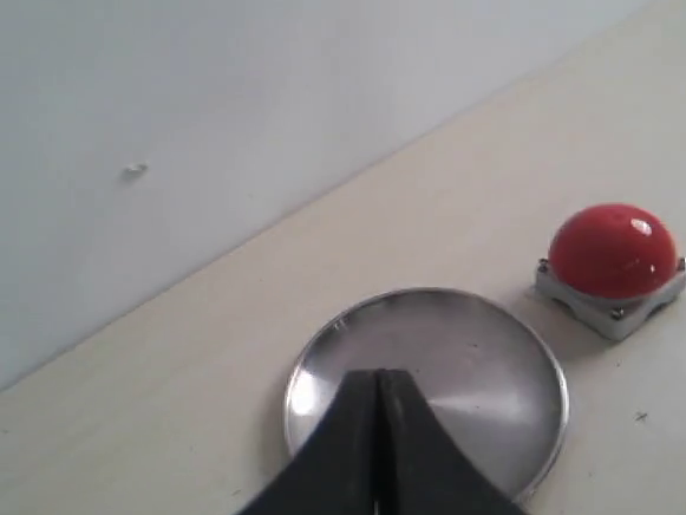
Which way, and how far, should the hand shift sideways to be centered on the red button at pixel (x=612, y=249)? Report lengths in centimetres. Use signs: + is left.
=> -16.7
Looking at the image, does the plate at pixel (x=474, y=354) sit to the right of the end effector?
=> Yes
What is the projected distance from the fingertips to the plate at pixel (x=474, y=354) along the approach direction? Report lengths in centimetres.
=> 29.1
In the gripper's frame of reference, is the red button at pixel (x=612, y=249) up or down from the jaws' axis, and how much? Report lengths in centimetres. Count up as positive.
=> -6.9
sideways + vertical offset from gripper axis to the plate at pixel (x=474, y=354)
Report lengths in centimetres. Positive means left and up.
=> [-7.4, -15.5]
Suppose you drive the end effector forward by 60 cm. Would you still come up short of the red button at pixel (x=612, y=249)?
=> No
